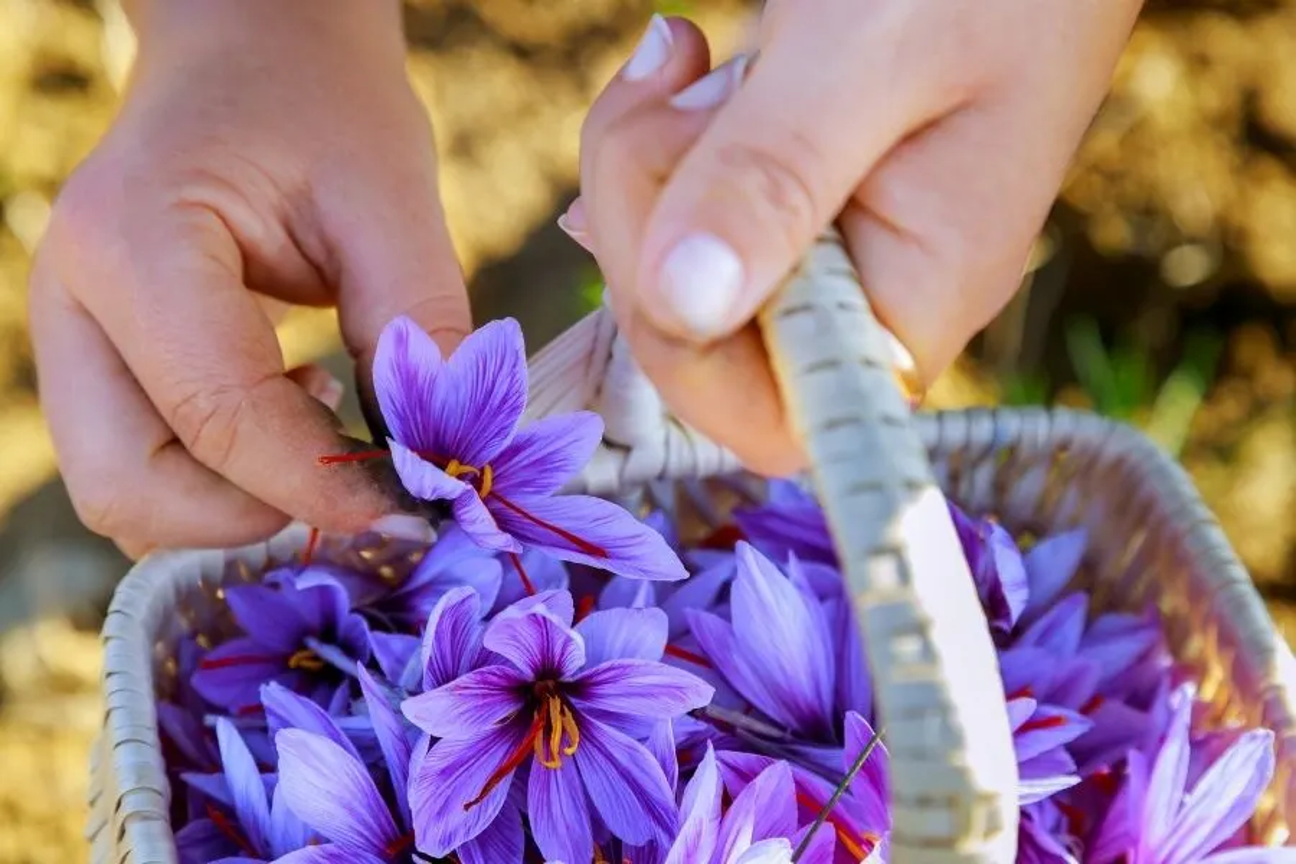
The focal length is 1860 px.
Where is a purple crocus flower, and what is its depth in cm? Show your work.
Pixel: (500, 454)
Endpoints: (379, 342), (681, 578)
Span in pixels = √((681 − 379)² + (578 − 342)²) = 383 px
Actual span ≈ 6.2 cm
Depth = focal length × actual span / span in pixels = 1860 × 6.2 / 383 = 30.1 cm
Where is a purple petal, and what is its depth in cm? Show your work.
Pixel: (588, 534)
Endpoints: (487, 501), (687, 572)
Span in pixels = √((687 − 487)² + (572 − 501)²) = 212 px
Actual span ≈ 3.4 cm
Depth = focal length × actual span / span in pixels = 1860 × 3.4 / 212 = 29.8 cm
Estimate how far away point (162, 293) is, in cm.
33.3
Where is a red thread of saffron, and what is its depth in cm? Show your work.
Pixel: (553, 529)
Endpoints: (490, 496), (606, 556)
Span in pixels = √((606 − 490)² + (556 − 496)²) = 131 px
Actual span ≈ 2.1 cm
Depth = focal length × actual span / span in pixels = 1860 × 2.1 / 131 = 29.8 cm
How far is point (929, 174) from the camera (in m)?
0.319
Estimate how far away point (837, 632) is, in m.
0.337
